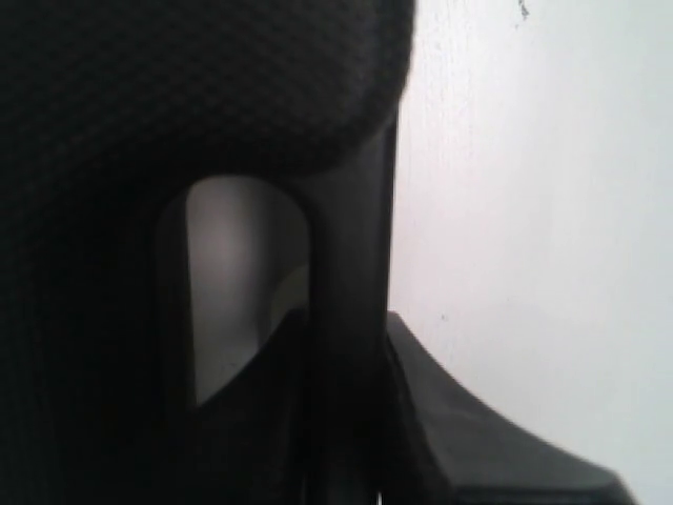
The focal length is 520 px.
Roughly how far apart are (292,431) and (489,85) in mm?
91

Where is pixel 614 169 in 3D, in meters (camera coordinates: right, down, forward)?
(0.070, -0.016, 0.131)

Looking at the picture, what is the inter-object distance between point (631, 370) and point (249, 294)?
11.0 cm

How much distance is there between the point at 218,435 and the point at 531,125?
101mm

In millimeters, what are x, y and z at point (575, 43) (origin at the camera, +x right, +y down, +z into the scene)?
(56, -44, 122)

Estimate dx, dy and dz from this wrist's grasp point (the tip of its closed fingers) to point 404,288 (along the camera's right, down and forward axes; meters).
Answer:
(0.016, -0.019, 0.014)

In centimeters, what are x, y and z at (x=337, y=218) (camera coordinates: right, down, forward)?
(0.0, -0.2, 7.8)

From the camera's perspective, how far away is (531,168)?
0.423 ft

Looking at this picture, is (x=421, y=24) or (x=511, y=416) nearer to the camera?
(x=421, y=24)

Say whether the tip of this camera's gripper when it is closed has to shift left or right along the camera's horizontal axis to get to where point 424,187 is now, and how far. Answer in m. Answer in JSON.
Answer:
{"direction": "right", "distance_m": 0.020}

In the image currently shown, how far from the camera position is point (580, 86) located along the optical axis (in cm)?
12.5

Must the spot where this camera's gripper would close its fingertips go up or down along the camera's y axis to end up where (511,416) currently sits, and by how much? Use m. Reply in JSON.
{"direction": "down", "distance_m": 0.019}

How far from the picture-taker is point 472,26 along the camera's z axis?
118 millimetres

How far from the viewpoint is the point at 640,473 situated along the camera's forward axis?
0.16 m

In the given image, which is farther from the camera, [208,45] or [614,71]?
[614,71]

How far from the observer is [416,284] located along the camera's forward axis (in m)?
0.13

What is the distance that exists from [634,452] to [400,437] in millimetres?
128

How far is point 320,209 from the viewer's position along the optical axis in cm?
7.8

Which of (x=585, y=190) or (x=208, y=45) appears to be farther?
(x=585, y=190)

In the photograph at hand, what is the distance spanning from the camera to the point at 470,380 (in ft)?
0.47

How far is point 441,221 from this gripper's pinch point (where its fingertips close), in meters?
0.04

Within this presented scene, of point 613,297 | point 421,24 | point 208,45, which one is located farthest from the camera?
point 613,297

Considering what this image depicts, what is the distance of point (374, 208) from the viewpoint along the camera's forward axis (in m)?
0.08

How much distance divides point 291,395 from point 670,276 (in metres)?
0.12

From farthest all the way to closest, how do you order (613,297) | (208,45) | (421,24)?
(613,297) > (421,24) > (208,45)

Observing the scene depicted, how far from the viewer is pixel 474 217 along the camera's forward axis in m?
0.13
